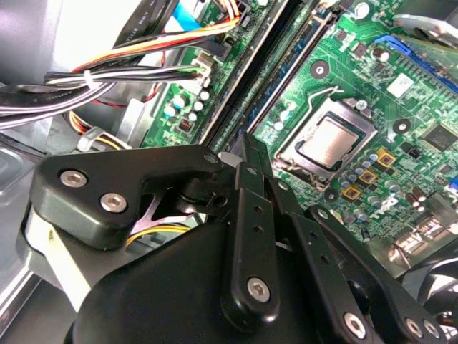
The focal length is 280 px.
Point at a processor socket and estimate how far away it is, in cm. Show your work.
Pixel: (322, 145)
Opposite edges: (294, 174), (355, 109)
Size in the image = sqrt((355 - 294)^2 + (174 - 109)^2) = 89 px
Real size: about 6.5 cm
Distance from the camera = focal length * real size / size in the image = 280 * 6.5 / 89 = 20.4 cm
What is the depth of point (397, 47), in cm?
16.1
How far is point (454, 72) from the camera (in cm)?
14.4
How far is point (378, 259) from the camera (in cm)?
24.6
